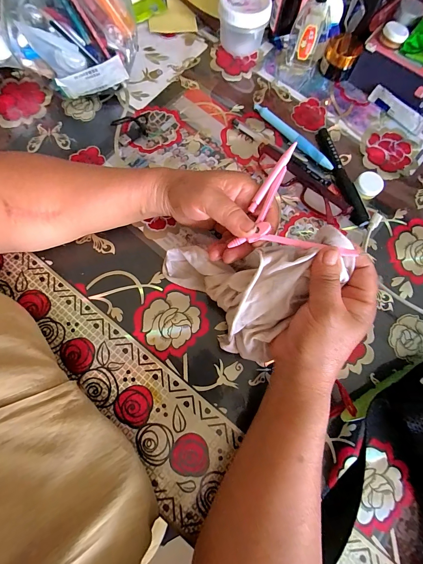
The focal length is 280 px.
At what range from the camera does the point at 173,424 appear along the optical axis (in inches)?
10.64

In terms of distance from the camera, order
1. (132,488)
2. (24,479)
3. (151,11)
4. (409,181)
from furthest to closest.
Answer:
(151,11), (409,181), (132,488), (24,479)

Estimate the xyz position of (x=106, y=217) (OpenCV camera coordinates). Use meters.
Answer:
(-0.106, -0.065, 0.280)

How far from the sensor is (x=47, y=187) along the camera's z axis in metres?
0.261

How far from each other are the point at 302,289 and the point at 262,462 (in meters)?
0.140

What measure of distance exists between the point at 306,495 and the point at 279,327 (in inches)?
4.86

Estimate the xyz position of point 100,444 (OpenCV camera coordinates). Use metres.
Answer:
(-0.086, 0.126, 0.216)

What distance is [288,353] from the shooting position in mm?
227

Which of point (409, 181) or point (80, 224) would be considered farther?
point (409, 181)

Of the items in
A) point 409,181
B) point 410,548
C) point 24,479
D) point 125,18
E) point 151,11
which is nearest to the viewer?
point 24,479

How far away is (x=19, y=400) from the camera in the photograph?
0.191m

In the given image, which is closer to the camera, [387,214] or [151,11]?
[387,214]

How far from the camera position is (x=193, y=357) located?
0.947 ft

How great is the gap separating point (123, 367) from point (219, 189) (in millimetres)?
196

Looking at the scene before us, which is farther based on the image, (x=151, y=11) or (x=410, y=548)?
(x=151, y=11)

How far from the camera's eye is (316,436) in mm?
208

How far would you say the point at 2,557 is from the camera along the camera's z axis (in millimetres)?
141

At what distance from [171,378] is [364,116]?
0.416 m

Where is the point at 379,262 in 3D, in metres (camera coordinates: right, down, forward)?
(0.194, -0.022, 0.322)

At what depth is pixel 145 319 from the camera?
0.976 feet

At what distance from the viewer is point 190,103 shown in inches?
14.72

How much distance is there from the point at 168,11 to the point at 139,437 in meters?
0.565

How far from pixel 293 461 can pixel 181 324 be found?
0.514ft
